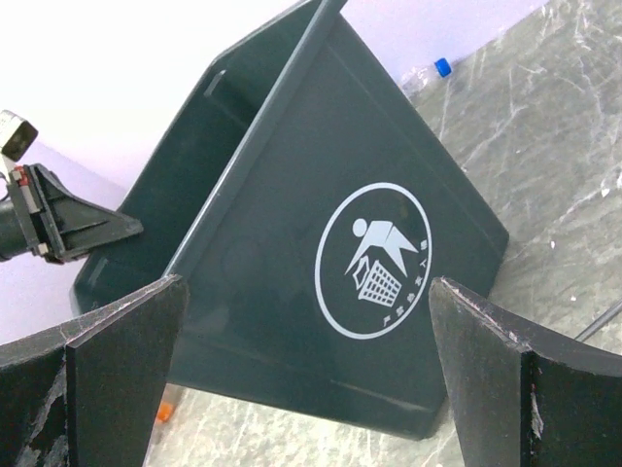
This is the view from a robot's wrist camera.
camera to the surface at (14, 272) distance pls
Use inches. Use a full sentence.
The surface at (14, 272) has a depth from the camera of 34.0 inches.
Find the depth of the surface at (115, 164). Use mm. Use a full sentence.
In camera coordinates, the surface at (115, 164) has a depth of 1046 millimeters.
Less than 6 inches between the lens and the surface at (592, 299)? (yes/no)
No
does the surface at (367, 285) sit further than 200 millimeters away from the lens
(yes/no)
Yes
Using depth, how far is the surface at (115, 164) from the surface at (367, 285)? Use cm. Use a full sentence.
Taking depth into account, the surface at (115, 164) and the surface at (367, 285) are 89.7 centimeters apart.
